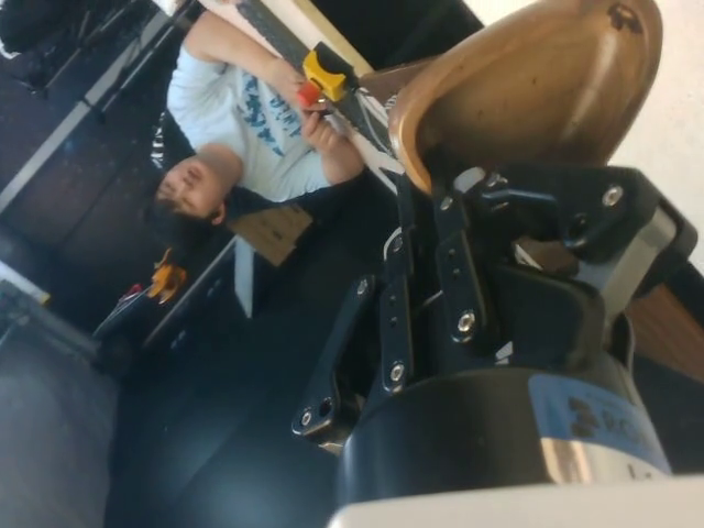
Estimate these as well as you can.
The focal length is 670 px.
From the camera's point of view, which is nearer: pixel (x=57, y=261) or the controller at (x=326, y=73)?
The controller at (x=326, y=73)
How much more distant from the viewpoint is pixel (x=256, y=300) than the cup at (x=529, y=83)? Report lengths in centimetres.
336 centimetres
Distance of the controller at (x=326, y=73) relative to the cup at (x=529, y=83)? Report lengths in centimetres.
103 centimetres
